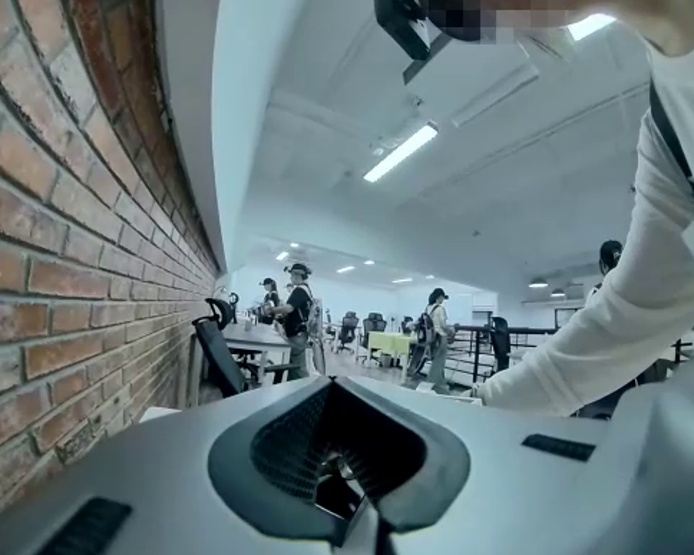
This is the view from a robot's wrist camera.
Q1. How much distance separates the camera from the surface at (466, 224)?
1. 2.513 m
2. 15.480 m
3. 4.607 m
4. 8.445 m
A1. 3

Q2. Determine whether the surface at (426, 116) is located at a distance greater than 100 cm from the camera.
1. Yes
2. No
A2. 1

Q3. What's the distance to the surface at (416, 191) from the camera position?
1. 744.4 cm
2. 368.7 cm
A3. 2

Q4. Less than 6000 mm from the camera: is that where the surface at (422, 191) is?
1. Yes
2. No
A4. 1

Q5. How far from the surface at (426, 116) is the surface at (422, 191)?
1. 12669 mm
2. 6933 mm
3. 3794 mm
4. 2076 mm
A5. 4

